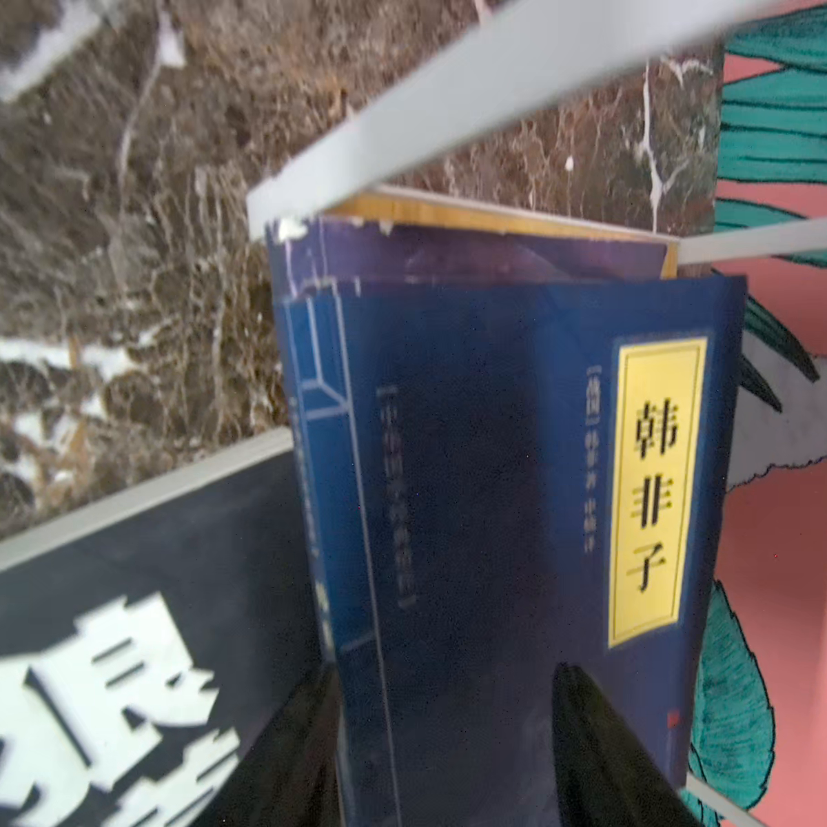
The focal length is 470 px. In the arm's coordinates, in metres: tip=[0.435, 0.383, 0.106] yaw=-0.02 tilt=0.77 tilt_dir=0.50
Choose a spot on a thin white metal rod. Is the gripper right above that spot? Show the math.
Thin white metal rod: at (546, 47)
Where the gripper would land: (383, 652)
Offset right in the picture ≈ -0.012 m (as if seen from straight overhead; perspective puts the point's pixel right of the landing spot)
Offset up in the picture ≈ 0.094 m
Picture right, in the arm's axes = (cos(yaw), sin(yaw)) = (cos(-0.02), sin(-0.02)) = (1.000, -0.020)
Picture up, in the arm's axes = (-sin(yaw), cos(yaw)) = (0.020, 1.000)
Move = offset right × picture right + offset up × picture up = -0.012 × (1.000, -0.020) + 0.094 × (0.020, 1.000) = (-0.010, 0.094) m
New position = tip + move = (0.435, 0.383) + (-0.010, 0.094) = (0.425, 0.477) m
Distance to move = √((-0.010)² + 0.094²) = 0.095 m
Lined up (within 0.02 m)? 0.095 ≥ 0.02, so no
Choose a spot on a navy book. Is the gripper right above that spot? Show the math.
Navy book: at (514, 380)
Where the gripper would land: (383, 652)
Offset right in the picture ≈ 0.033 m
Offset up in the picture ≈ 0.059 m
Picture right, in the arm's axes = (cos(yaw), sin(yaw)) = (cos(-0.02), sin(-0.02)) = (1.000, -0.020)
Picture up, in the arm's axes = (-sin(yaw), cos(yaw)) = (0.020, 1.000)
Move = offset right × picture right + offset up × picture up = 0.033 × (1.000, -0.020) + 0.059 × (0.020, 1.000) = (0.034, 0.058) m
New position = tip + move = (0.435, 0.383) + (0.034, 0.058) = (0.469, 0.441) m
Distance to move = √(0.034² + 0.058²) = 0.067 m
Lined up (within 0.02 m)? 0.067 ≥ 0.02, so no
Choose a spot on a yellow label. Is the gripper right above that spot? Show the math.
Yellow label: at (661, 369)
Where the gripper would land: (383, 652)
Offset right in the picture ≈ 0.082 m
Offset up in the picture ≈ 0.062 m
Picture right, in the arm's axes = (cos(yaw), sin(yaw)) = (cos(-0.02), sin(-0.02)) = (1.000, -0.020)
Picture up, in the arm's axes = (-sin(yaw), cos(yaw)) = (0.020, 1.000)
Move = offset right × picture right + offset up × picture up = 0.082 × (1.000, -0.020) + 0.062 × (0.020, 1.000) = (0.083, 0.060) m
New position = tip + move = (0.435, 0.383) + (0.083, 0.060) = (0.518, 0.443) m
Distance to move = √(0.083² + 0.060²) = 0.102 m
Lined up (within 0.02 m)? 0.102 ≥ 0.02, so no
